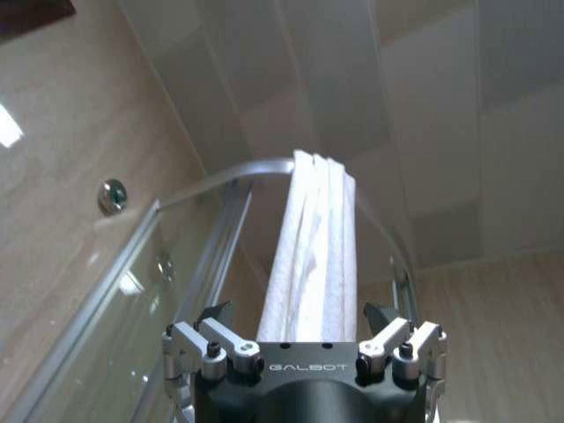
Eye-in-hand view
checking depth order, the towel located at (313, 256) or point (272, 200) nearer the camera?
The towel located at (313, 256)

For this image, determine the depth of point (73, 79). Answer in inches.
36 inches

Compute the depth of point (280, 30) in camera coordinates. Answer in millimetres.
1056 millimetres

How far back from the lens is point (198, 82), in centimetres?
121 centimetres

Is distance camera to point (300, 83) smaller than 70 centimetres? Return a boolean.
False

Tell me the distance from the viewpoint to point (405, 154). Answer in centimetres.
119 centimetres

